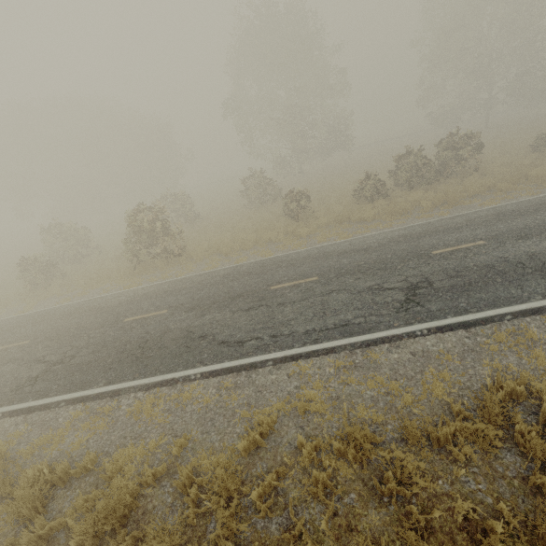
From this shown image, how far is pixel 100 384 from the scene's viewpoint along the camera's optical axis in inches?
330

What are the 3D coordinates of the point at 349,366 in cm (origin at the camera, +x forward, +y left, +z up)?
(707, -179, -219)

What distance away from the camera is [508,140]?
26609mm

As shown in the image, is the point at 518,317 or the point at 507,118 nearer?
the point at 518,317

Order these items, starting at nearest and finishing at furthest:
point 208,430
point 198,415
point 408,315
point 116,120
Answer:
point 208,430
point 198,415
point 408,315
point 116,120

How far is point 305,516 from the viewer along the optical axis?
4607 mm

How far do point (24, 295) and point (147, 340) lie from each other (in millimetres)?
13553

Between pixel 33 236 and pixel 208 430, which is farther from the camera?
pixel 33 236

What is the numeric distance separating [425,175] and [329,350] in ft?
54.2

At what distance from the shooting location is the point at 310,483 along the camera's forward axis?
196 inches

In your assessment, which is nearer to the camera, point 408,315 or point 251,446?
point 251,446

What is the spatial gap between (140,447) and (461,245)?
37.2 feet

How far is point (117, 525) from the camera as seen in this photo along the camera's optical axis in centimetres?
488

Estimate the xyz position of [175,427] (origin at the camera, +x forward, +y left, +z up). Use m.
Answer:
(6.64, 2.18, -3.42)

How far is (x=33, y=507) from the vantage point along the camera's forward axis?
5.41m

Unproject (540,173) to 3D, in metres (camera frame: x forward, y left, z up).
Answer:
(15.18, -13.40, 5.01)

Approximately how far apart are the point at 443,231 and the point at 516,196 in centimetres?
565

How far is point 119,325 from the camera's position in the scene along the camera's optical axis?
1123 cm

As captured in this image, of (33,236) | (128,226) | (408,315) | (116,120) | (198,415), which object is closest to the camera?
(198,415)
